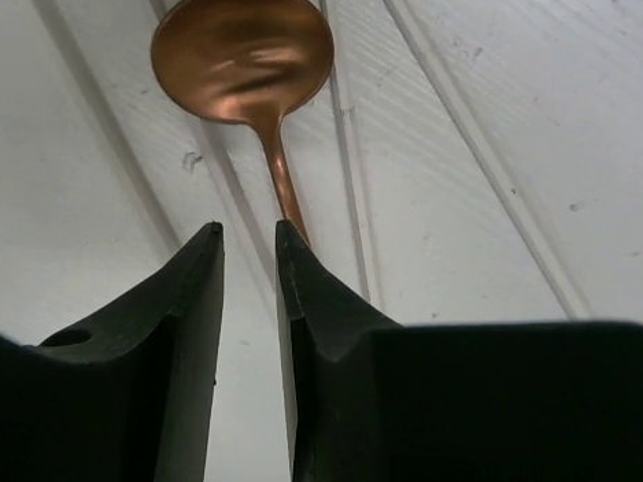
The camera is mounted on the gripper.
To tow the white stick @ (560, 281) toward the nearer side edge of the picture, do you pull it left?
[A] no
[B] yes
[A] no
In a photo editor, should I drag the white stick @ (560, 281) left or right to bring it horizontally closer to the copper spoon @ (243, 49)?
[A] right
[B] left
[B] left
